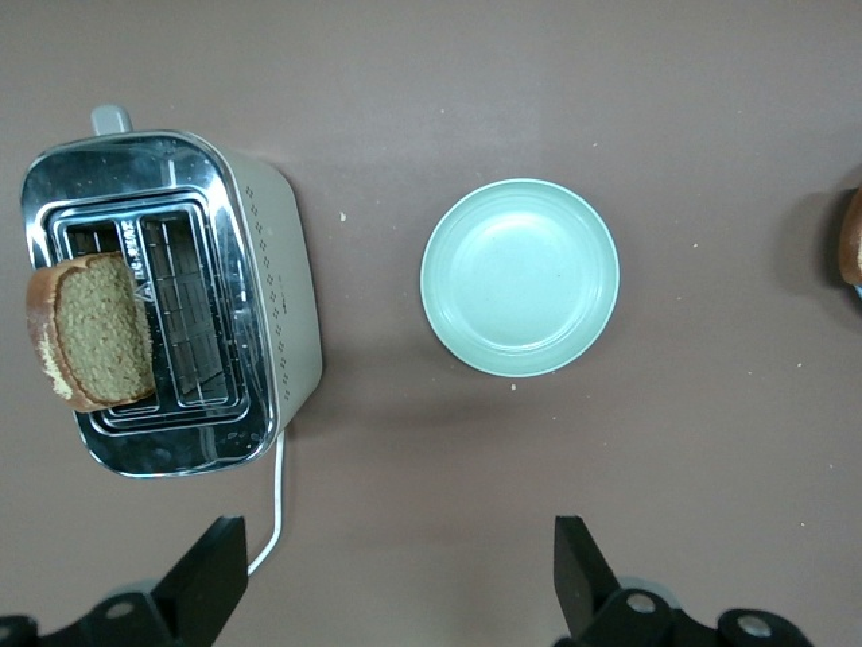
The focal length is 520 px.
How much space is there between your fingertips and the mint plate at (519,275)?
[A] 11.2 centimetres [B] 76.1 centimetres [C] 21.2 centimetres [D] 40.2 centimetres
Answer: D
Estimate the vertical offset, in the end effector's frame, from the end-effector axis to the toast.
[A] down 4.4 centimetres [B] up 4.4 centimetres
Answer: B
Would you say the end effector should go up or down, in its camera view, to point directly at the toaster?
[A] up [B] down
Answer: A
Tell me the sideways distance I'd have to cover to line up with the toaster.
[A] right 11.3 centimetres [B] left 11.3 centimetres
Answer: B
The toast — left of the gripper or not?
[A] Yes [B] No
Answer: A
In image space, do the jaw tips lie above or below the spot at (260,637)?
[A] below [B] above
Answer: B
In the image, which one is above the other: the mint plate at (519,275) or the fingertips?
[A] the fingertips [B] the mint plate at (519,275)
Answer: B
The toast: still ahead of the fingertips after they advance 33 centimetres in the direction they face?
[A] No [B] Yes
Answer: A
